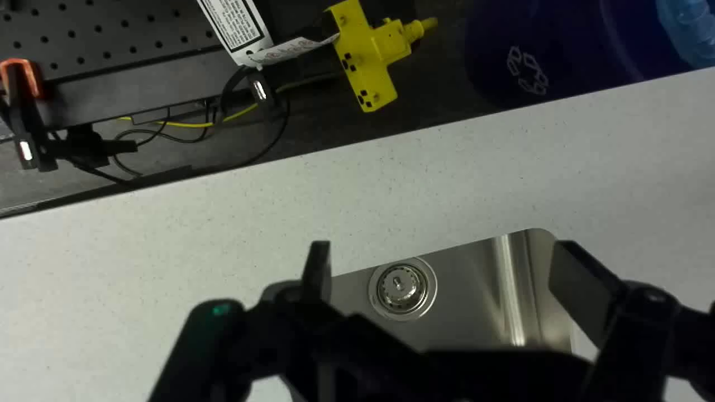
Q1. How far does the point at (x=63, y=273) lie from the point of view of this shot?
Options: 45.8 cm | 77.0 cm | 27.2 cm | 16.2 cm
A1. 45.8 cm

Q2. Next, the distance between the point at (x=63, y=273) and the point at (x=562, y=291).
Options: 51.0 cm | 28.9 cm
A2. 51.0 cm

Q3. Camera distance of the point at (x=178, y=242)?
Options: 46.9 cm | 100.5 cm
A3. 46.9 cm

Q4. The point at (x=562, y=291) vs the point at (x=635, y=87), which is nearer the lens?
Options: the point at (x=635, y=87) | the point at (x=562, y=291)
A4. the point at (x=562, y=291)

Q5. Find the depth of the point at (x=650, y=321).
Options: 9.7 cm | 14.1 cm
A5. 9.7 cm

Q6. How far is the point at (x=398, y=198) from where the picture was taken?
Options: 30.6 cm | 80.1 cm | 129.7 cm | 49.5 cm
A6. 49.5 cm

